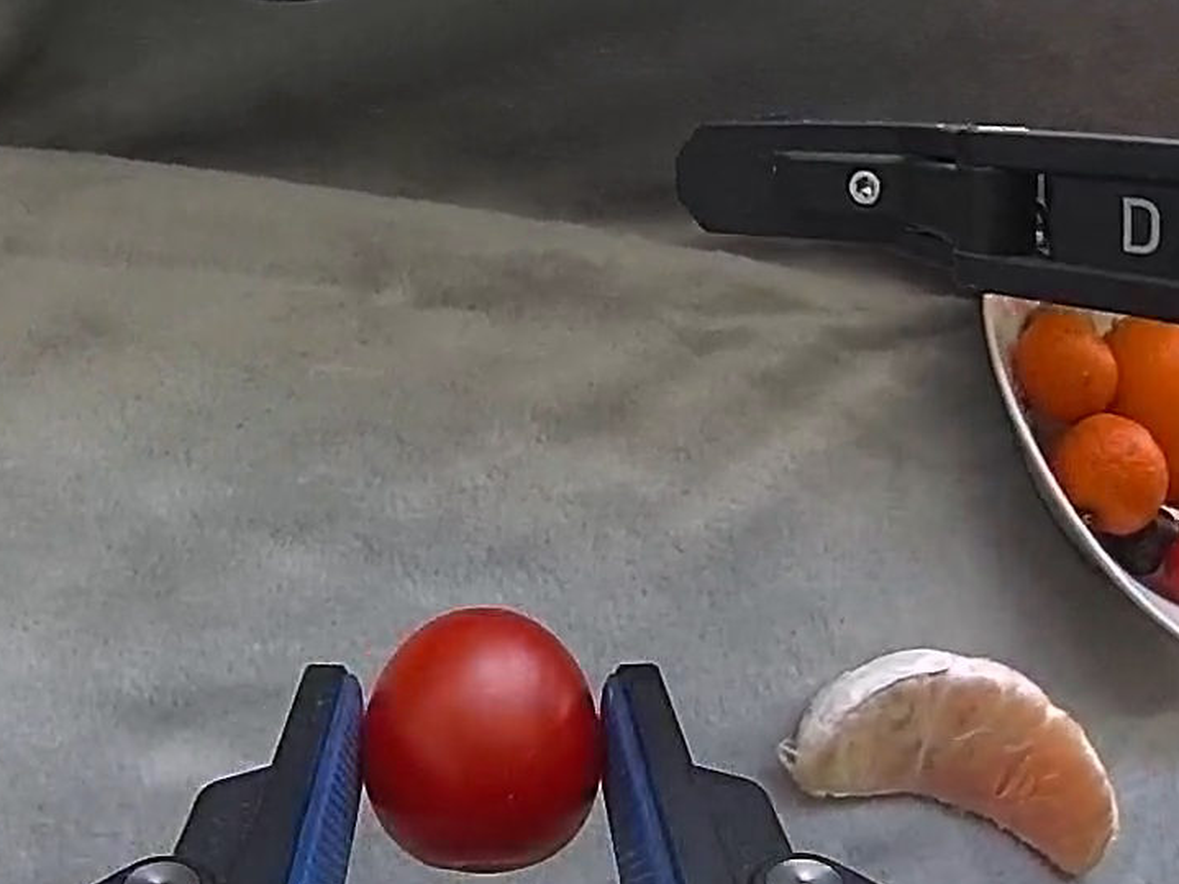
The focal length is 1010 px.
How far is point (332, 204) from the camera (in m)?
0.275
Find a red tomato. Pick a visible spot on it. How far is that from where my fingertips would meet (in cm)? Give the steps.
Where the fingertips would meet: at (481, 696), depth ≈ 13.1 cm
Red tomato: at (479, 717), depth ≈ 10.7 cm
Forward = object depth - fingertip depth = 10.7 - 13.1 = -2.4 cm
Right of the fingertips ≈ 0.0 cm
Down from the fingertips ≈ -0.4 cm
Total distance = √(forward² + right² + down²) = √((-2.4)² + 0.0² + (-0.4)²) = 2.4 cm
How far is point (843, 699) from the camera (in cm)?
22.2
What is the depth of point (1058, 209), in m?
0.088
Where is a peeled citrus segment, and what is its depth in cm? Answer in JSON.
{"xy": [961, 732], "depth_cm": 22.5}
